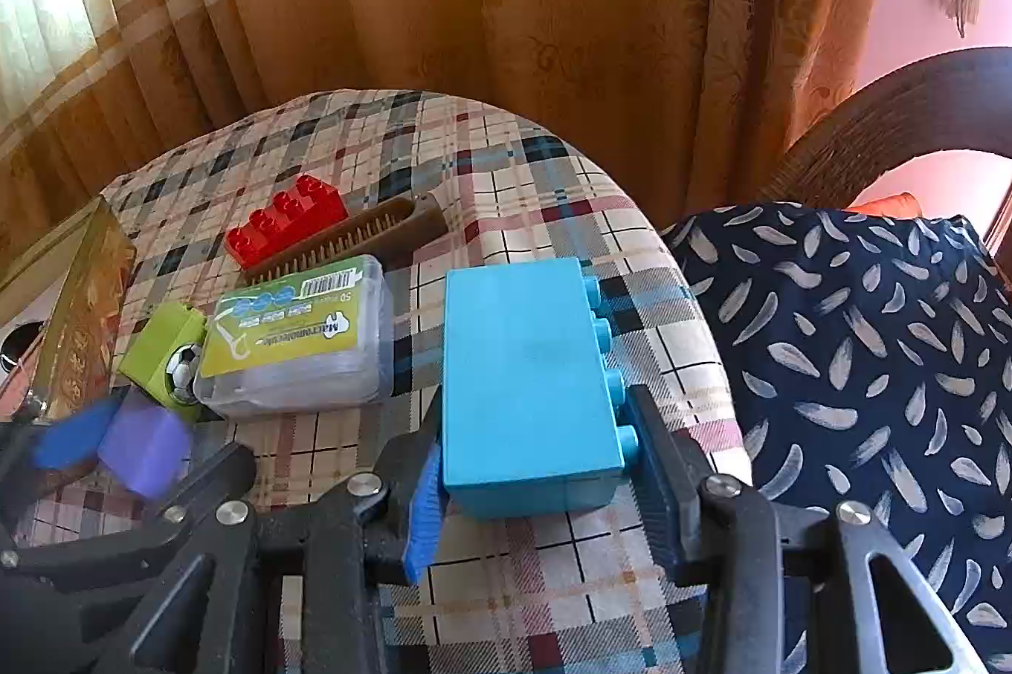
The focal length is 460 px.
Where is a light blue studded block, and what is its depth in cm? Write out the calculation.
Location: (520, 363)
Edge pixels: (441, 398), (621, 378)
Span in pixels = √((621 - 441)² + (398 - 378)²) = 181 px
Actual span ≈ 4.2 cm
Distance from the camera = focal length × actual span / span in pixels = 460 × 4.2 / 181 = 10.7 cm
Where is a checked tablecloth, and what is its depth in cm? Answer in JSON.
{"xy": [401, 139], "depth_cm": 25.6}
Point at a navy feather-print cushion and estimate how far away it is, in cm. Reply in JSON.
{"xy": [869, 363], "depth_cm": 19.6}
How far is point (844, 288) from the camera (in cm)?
22.8
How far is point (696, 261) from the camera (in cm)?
27.7
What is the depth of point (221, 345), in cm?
13.9
